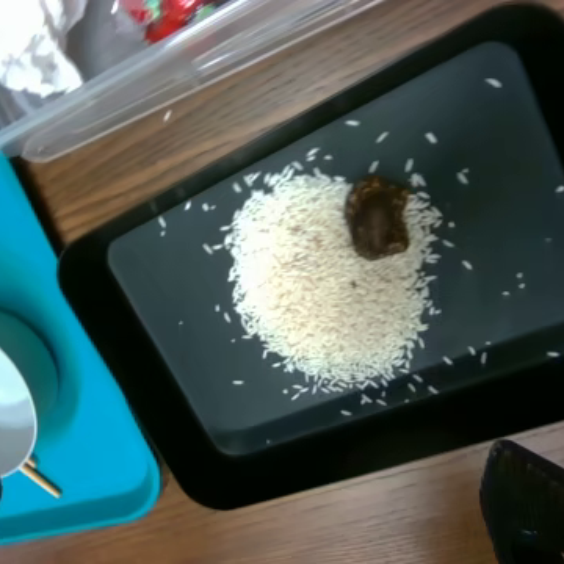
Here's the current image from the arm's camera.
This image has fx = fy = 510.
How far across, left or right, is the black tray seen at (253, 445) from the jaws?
Right 1.0 cm.
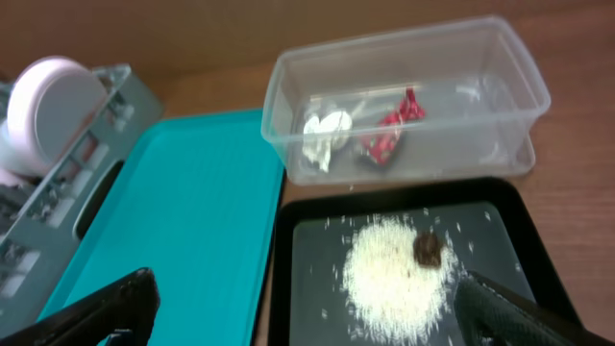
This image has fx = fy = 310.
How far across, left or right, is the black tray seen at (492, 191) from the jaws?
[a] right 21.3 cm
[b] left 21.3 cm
a
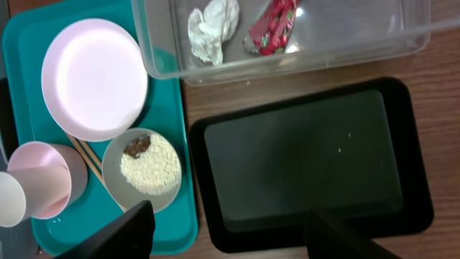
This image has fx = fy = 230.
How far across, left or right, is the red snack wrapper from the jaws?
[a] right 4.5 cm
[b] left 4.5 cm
a
